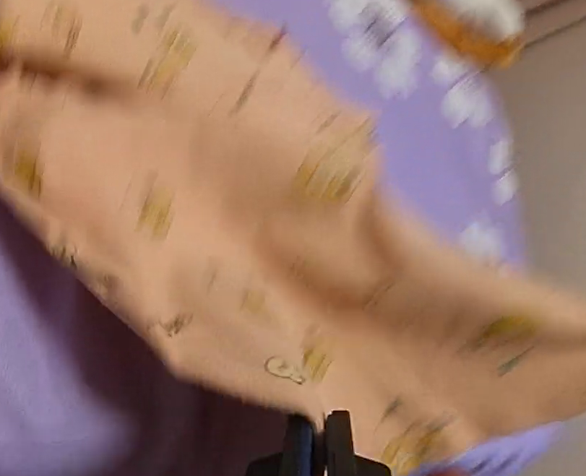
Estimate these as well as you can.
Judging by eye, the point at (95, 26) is 0.206 m from the camera.
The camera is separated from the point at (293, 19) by 0.475 m.
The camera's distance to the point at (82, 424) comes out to 0.141 m.
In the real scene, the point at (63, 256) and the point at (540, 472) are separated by 1.369 m, point to point.
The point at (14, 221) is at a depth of 0.146 m.
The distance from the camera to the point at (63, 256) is 0.144 m.
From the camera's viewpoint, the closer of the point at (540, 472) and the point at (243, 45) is the point at (243, 45).
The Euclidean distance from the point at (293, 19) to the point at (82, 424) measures 0.471 m.
